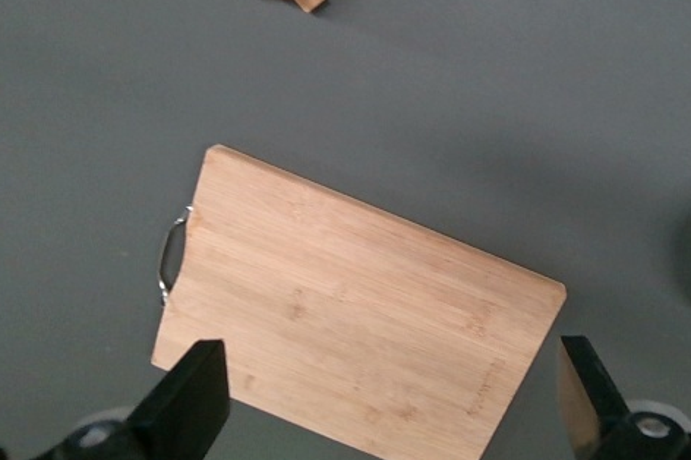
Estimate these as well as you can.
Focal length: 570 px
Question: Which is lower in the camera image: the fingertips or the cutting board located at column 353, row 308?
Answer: The fingertips

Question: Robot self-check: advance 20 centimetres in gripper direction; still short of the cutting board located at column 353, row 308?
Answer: Yes

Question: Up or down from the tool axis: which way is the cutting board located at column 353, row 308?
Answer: Down

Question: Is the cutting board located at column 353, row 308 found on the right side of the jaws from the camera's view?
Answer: No

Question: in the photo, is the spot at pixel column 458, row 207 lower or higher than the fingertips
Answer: Higher

